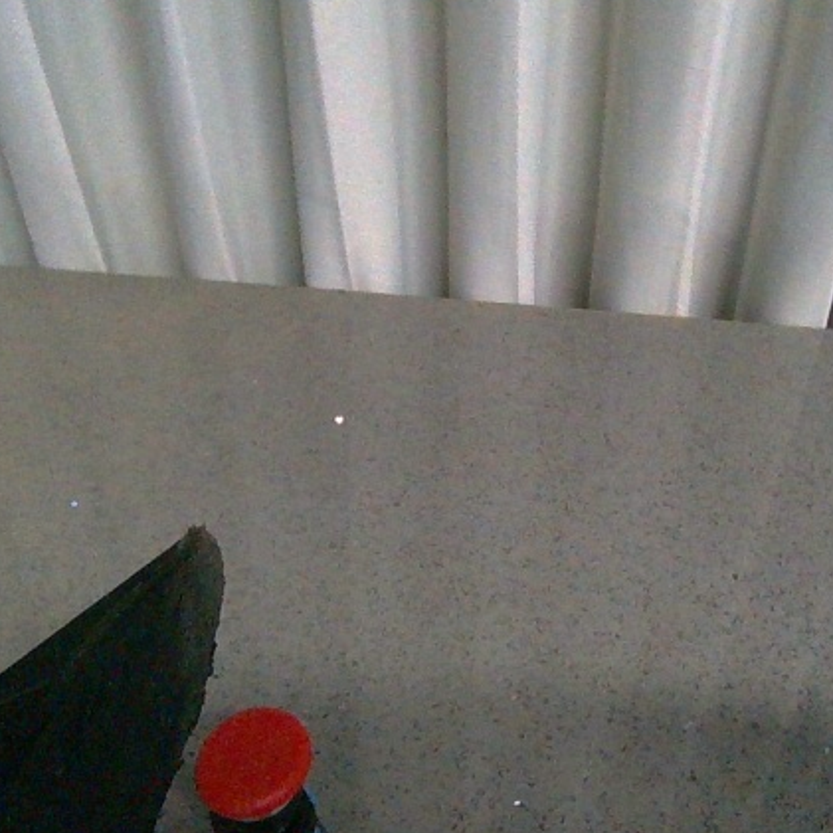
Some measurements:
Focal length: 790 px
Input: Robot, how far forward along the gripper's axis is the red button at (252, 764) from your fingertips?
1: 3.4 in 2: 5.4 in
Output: 1
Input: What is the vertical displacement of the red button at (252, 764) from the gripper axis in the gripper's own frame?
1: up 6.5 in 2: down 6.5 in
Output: 2
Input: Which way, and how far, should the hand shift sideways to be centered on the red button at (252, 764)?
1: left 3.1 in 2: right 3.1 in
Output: 1
